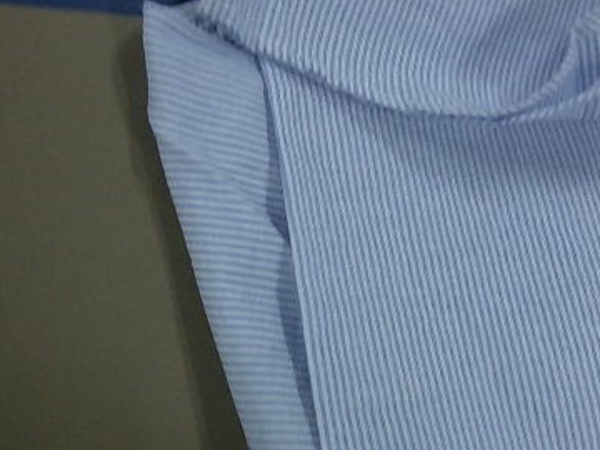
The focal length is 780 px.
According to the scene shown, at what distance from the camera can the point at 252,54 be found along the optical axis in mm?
228

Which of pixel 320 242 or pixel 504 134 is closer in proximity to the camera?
pixel 320 242

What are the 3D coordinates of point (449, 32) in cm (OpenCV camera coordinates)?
(4.5, -5.9, 23.9)

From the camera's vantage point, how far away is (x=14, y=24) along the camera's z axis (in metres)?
0.22

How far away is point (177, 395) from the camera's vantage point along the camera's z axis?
8.15 inches

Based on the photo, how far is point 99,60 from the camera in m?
0.22

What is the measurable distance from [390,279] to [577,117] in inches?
3.19

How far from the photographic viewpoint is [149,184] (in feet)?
0.71

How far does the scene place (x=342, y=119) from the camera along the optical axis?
22.7 cm

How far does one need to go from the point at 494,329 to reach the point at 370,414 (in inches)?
1.74

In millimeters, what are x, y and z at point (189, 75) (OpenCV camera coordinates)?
(-31, -42, 221)

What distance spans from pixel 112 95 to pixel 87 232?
0.04 metres

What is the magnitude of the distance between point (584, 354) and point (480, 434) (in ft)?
0.14

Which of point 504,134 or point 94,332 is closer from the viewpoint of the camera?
point 94,332

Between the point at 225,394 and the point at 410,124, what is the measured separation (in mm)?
95

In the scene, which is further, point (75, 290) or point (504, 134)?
point (504, 134)

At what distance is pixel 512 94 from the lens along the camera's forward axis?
0.24 m

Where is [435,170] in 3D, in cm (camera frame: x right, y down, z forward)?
(4.0, -1.6, 23.0)

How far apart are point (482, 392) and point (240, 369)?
0.07 m

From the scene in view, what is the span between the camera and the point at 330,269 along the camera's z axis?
0.21 m

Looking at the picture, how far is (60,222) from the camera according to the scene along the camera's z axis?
0.690ft
